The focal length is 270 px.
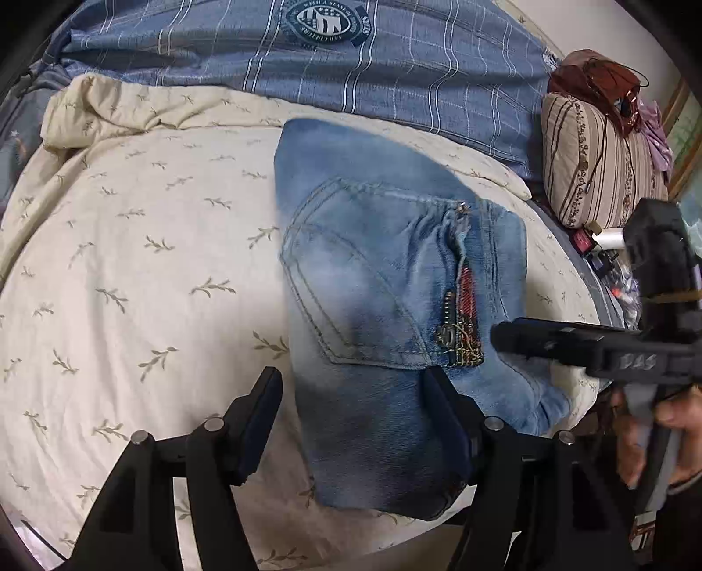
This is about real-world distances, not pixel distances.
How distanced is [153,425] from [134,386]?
2.2 centimetres

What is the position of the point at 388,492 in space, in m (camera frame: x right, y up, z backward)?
(0.017, -0.079, -0.092)

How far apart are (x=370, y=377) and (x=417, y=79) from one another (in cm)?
48.3

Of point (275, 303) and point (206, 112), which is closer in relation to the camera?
point (275, 303)

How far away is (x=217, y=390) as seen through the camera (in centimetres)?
11.5

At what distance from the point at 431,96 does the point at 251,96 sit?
0.30m

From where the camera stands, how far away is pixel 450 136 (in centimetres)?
39.4

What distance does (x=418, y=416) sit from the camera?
0.10 meters

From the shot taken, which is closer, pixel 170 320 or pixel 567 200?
pixel 170 320

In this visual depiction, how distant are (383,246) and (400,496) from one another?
12.0cm

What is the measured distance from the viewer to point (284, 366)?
0.13 m

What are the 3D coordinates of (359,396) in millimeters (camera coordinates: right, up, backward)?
(4, -39, -106)

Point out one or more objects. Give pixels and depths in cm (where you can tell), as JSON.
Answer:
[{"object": "blue plaid blanket", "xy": [351, 53]}, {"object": "cream leaf-print bedspread", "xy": [132, 286], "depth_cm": 12.2}, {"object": "striped cushion", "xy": [601, 167]}, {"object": "light blue jeans", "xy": [377, 316], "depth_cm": 11.9}]

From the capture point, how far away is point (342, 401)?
4.15 inches

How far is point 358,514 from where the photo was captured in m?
0.11

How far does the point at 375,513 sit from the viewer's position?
0.376 ft

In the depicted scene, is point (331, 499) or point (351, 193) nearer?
point (331, 499)

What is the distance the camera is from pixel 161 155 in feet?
0.63
